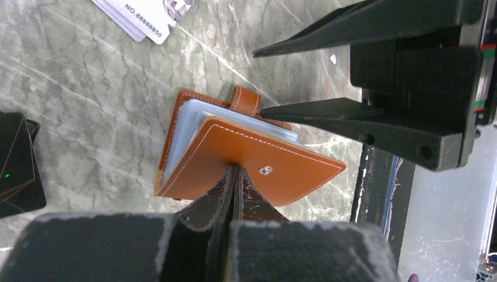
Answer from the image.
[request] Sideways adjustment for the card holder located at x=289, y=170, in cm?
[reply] right by 3.2
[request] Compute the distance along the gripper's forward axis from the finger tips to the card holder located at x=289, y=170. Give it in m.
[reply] 0.006
